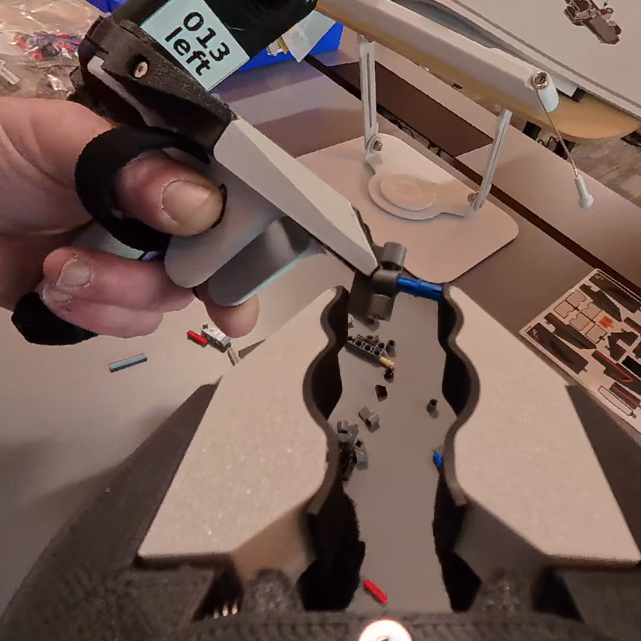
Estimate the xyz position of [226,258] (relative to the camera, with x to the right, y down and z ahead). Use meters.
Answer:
(-0.029, -0.021, 0.164)

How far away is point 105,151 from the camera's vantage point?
0.532ft

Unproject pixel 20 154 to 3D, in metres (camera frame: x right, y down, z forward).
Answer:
(-0.099, -0.056, 0.177)

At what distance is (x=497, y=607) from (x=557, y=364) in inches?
14.42

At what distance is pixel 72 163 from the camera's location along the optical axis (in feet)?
0.574

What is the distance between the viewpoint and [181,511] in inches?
2.81

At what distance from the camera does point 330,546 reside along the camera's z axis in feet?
0.840

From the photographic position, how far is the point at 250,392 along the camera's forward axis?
3.67 inches

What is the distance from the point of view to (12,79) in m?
0.525

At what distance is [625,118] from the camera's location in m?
0.296

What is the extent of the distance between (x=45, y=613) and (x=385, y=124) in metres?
0.627

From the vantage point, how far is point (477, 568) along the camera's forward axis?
0.228 feet

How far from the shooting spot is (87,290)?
0.620 ft

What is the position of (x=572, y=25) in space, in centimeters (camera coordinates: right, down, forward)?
(18.0, -20.6, 30.2)
